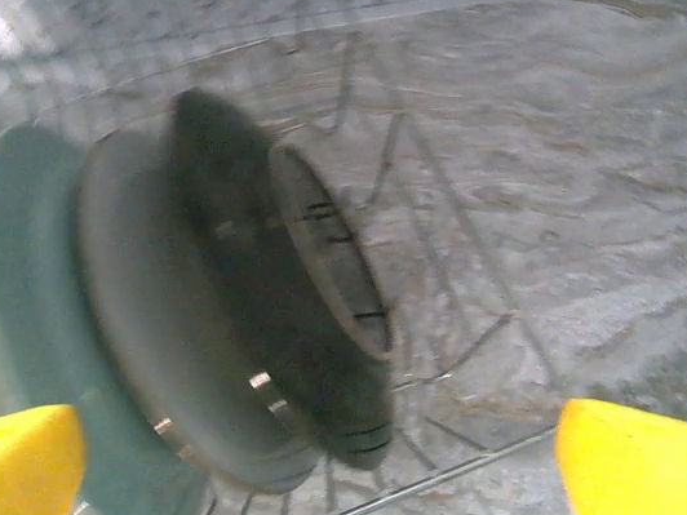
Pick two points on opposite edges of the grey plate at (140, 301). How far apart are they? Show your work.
Physical size: about 16.2 cm
Edge pixels: (92, 160), (257, 489)
Size in pixels = sqrt((257 - 92)^2 + (489 - 160)^2) = 368 px
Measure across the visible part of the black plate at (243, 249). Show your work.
Physical size: about 19.6 cm
Edge pixels: (208, 93), (385, 454)
Size in pixels = sqrt((385 - 208)^2 + (454 - 93)^2) = 402 px
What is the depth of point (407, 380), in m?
0.359
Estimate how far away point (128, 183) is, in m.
0.226
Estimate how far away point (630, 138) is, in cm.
43.4
